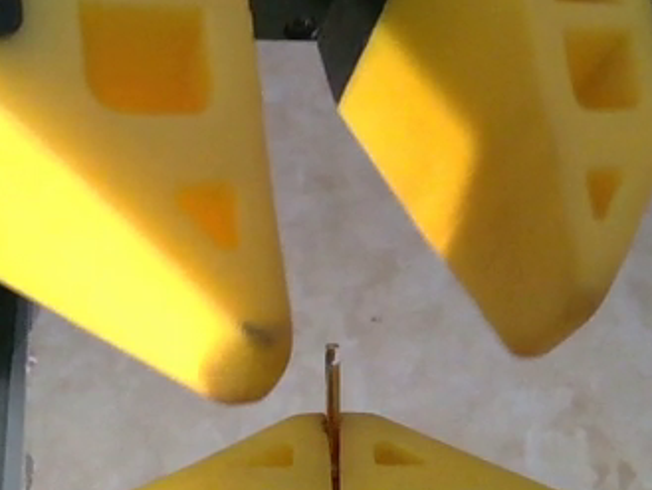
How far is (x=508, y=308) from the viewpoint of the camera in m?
0.090

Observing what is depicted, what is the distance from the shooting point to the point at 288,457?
8.3 centimetres

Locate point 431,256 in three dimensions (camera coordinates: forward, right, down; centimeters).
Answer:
(45.5, 6.1, 0.6)

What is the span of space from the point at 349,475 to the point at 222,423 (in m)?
0.343

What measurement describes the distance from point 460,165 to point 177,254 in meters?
0.045

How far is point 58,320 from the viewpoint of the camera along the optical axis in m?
0.469

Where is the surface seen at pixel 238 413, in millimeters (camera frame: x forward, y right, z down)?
(412, -45, 86)

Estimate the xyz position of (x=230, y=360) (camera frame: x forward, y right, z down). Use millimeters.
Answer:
(69, -8, 10)

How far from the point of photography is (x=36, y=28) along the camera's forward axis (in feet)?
0.205

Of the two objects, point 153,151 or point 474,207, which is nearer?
point 153,151

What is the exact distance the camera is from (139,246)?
0.065 m

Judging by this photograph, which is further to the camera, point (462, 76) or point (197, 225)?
point (462, 76)

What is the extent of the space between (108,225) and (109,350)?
40.3cm

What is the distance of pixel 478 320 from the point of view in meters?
0.424

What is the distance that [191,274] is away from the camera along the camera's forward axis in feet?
0.213

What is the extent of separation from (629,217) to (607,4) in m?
0.027

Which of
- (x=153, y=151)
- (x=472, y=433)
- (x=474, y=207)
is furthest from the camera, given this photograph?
(x=472, y=433)

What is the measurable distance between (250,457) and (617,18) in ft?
0.207

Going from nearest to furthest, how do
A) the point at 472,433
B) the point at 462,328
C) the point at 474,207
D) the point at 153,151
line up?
1. the point at 153,151
2. the point at 474,207
3. the point at 472,433
4. the point at 462,328

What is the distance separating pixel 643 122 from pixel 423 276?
363mm

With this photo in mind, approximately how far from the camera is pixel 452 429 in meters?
0.389

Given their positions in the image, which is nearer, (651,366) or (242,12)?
(242,12)

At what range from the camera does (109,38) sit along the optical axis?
0.068 meters
